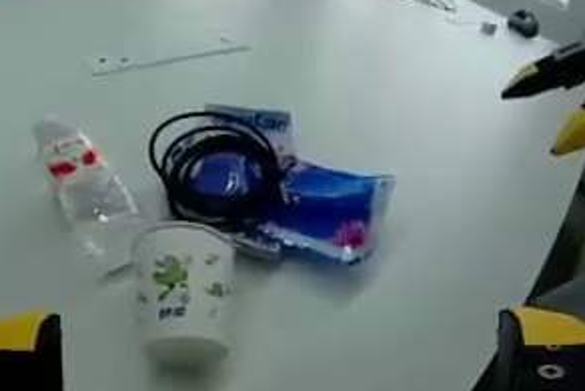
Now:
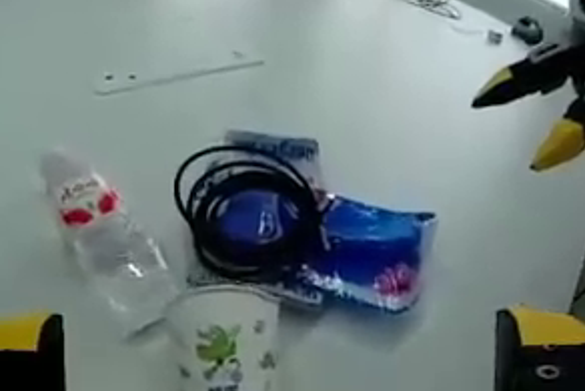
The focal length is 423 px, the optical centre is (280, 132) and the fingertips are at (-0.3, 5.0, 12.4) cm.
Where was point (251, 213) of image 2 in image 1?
[220, 173]
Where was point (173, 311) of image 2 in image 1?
[137, 247]
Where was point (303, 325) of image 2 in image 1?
[262, 272]
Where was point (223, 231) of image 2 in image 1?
[194, 189]
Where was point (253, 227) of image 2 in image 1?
[221, 185]
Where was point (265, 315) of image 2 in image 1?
[217, 251]
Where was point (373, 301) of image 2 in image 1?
[329, 253]
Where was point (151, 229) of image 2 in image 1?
[127, 183]
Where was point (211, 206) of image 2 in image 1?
[185, 167]
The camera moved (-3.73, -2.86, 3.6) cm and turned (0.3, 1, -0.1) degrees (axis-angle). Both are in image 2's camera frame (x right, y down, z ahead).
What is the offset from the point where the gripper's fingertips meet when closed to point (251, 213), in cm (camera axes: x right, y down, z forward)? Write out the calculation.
Same point in image 1: (220, 173)
Lens distortion: small
With the camera's turn undone = (220, 173) rotated by (-0.3, -1, 0.1) degrees = (212, 175)
Parallax in x = 212 - 251 = -39 px
Pixels from centre = 212 - 280 = -68 px
Depth = (focal length * move right - pixels from centre * move ahead) / parallax = (423 * (-3.73) - (-68) * 3.6) / (-39) = (-1577.79 - (-244.8)) / (-39) = -1332.99 / (-39) = 34.2 cm
Right of the camera = (x - centre x) * depth / focal length = (251 - 280) * 34.2 / 423 = -2.3 cm
Down from the camera = (y - centre y) * depth / focal length = (213 - 132) * 34.2 / 423 = 6.5 cm
Offset = (right, down, depth) - fingertips = (-2.3, 6.5, 34.2) - (-0.3, 5.0, 12.4) = (-2.0, 1.5, 21.8) cm
Between the fingers? no
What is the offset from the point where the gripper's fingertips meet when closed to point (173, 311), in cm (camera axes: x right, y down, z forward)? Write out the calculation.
Same point in image 1: (137, 247)
Lens distortion: too large to triangulate
Estimated depth: about 23.3 cm
Right of the camera: about -6.5 cm
Down from the camera: about 10.8 cm
Offset = (right, down, depth) - fingertips = (-6.5, 10.8, 23.3) - (-0.3, 5.0, 12.4) = (-6.2, 5.8, 10.9) cm
Between the fingers? no
